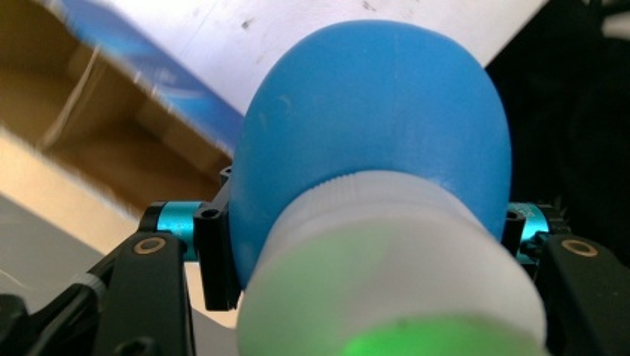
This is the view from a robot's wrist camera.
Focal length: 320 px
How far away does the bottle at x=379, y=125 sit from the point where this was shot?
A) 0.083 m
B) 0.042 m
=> A
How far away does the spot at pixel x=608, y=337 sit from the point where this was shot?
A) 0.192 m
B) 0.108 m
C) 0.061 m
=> C
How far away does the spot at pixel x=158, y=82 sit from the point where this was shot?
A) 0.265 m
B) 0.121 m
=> A
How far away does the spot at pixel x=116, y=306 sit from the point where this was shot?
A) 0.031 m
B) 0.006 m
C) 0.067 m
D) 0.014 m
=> C
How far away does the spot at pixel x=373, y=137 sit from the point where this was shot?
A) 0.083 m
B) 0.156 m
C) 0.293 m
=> A
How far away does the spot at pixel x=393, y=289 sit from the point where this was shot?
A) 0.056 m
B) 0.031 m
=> A
